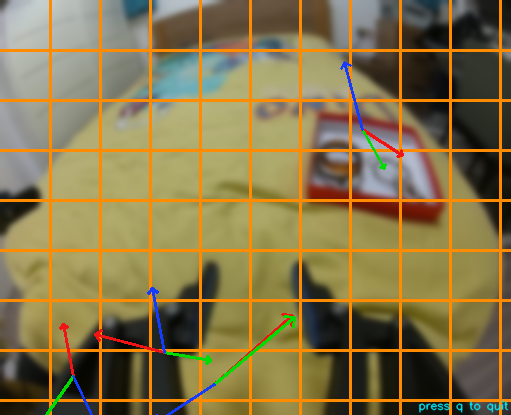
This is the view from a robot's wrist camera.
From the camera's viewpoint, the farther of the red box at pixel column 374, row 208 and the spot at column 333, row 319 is the red box at pixel column 374, row 208.
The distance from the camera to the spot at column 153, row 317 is 6.7 centimetres.
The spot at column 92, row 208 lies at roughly 35.1 centimetres from the camera.
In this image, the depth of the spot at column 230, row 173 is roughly 33.9 centimetres.
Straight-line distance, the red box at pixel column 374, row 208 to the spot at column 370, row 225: 2.6 centimetres.
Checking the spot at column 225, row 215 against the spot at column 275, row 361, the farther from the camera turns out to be the spot at column 225, row 215.
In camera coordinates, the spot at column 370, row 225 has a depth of 24.4 centimetres.
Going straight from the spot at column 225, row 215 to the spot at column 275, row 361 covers 19.3 centimetres.
